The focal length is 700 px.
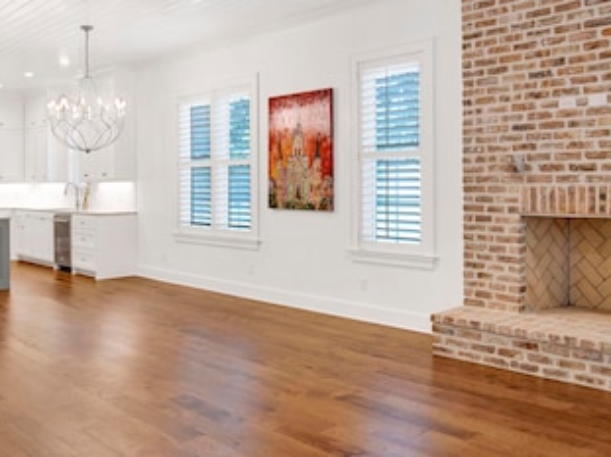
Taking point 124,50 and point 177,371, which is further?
point 124,50

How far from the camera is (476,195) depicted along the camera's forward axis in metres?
5.43

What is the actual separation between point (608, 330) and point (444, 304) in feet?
4.57

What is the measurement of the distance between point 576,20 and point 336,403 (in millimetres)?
2994

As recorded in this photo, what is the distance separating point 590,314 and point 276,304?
3.14 meters

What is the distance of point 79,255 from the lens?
9.60 metres

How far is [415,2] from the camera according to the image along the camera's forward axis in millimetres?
5817

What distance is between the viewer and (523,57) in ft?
16.7

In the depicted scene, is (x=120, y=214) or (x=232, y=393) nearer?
(x=232, y=393)

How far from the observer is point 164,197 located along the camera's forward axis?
8888mm

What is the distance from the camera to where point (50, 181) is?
11689mm

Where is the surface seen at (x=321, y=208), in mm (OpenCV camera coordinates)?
(143, -195, 6741)

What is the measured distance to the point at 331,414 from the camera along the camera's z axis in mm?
3965

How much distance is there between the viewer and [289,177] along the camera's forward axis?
703cm

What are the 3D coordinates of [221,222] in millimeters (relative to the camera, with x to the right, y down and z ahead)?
(-975, -75, 8042)

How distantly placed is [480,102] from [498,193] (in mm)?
702

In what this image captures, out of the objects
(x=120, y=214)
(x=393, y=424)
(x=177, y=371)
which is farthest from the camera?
(x=120, y=214)

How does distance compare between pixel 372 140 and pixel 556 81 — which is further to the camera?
pixel 372 140

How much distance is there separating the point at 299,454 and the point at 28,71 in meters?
8.02

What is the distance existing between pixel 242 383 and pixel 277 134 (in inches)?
128

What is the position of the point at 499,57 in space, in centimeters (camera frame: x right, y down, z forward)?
(144, -128, 523)

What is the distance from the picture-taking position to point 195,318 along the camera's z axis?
6577mm

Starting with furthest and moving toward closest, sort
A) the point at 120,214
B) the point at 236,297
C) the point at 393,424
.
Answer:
the point at 120,214 → the point at 236,297 → the point at 393,424
